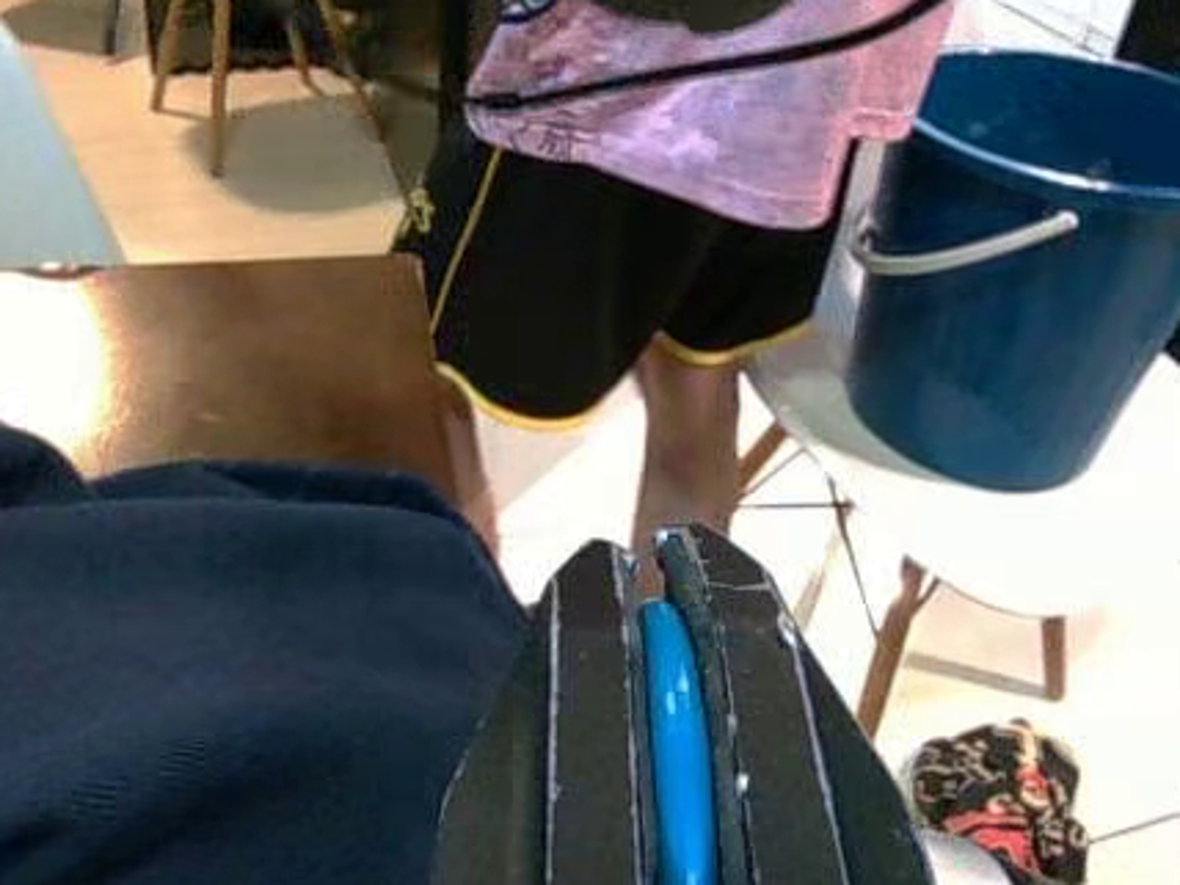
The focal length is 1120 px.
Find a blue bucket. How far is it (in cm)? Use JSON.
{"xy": [1062, 199], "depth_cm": 75.3}
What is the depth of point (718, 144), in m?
0.66
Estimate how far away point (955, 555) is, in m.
0.87
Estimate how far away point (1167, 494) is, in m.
0.94
